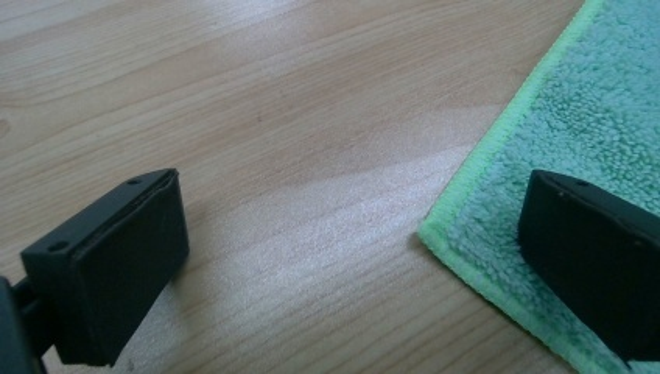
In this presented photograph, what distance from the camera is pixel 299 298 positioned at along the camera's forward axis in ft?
0.297

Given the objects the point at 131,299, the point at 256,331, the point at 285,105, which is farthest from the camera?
the point at 285,105

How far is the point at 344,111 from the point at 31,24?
0.124 m

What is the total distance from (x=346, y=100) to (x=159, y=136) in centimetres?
6.3

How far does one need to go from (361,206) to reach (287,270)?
28mm

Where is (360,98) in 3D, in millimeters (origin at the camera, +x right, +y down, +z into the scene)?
(10, -30, 116)

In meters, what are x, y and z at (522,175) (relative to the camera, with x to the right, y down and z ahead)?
(0.054, -0.003, 0.094)

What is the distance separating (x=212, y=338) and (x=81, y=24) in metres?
0.127

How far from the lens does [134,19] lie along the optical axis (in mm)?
129

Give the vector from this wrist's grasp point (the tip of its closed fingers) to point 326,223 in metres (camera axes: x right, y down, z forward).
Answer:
(-0.011, 0.009, -0.013)

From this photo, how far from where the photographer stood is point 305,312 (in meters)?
0.089

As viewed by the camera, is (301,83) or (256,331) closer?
(256,331)

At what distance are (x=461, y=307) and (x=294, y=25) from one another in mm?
113

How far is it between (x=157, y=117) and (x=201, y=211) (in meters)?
0.038

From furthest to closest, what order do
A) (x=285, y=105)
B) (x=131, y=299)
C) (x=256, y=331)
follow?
(x=285, y=105) → (x=256, y=331) → (x=131, y=299)

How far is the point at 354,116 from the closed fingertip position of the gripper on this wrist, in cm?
2.6

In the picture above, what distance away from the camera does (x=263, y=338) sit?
0.284 feet

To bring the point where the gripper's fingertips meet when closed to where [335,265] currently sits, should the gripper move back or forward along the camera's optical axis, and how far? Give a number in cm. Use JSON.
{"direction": "back", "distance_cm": 1.8}

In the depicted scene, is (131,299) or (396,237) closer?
(131,299)

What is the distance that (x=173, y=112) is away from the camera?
0.113 meters

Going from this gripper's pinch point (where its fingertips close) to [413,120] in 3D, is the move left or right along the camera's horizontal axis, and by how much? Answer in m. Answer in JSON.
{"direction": "right", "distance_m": 0.018}

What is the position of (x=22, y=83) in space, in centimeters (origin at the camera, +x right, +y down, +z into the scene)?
(-10.7, -3.6, 11.6)

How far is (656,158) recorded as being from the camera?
0.315 ft

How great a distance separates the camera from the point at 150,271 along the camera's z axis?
0.229ft

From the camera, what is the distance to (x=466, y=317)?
0.089 m

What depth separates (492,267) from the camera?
83mm

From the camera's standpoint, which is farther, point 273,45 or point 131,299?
point 273,45
